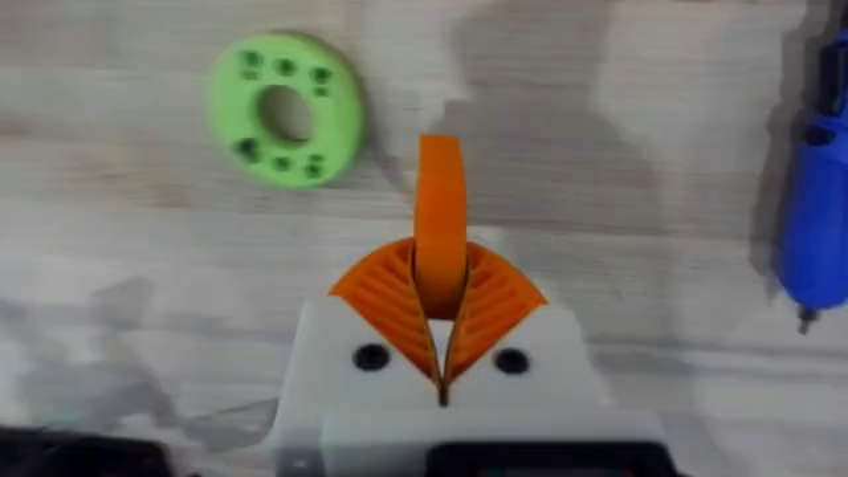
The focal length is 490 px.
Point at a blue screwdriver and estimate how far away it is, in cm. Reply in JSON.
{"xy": [814, 247], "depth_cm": 26.9}
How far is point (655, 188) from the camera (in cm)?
30.3
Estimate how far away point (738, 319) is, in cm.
33.7
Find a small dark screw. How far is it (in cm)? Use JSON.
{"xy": [513, 366], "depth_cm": 13.1}
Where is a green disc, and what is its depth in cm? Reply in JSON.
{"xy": [272, 60], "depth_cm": 26.6}
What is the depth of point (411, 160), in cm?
30.8
